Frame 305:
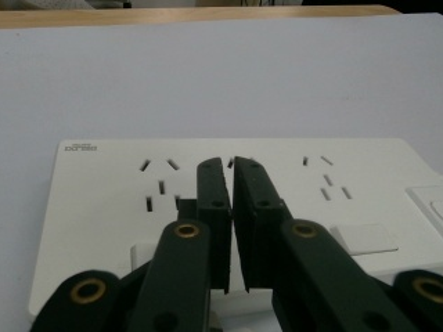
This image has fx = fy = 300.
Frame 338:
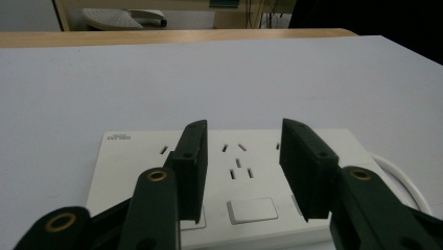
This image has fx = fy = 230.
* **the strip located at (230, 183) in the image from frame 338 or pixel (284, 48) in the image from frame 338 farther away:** Pixel (284, 48) in the image from frame 338
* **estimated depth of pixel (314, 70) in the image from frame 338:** 356 mm
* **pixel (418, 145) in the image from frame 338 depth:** 257 mm
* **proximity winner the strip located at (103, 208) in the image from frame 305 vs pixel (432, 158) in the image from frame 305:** The strip located at (103, 208) in the image from frame 305
